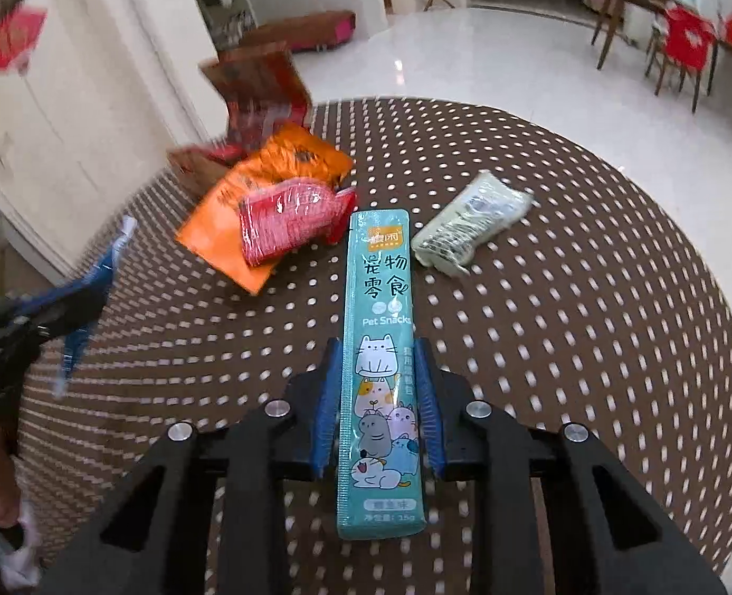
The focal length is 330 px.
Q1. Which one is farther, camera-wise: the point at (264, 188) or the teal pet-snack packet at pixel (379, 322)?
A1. the point at (264, 188)

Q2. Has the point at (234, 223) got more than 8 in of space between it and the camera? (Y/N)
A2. N

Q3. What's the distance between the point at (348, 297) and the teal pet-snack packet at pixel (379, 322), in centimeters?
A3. 1.7 cm

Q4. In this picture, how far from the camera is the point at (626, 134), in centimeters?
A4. 111.1 cm

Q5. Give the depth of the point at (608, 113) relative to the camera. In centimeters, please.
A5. 121.3 cm

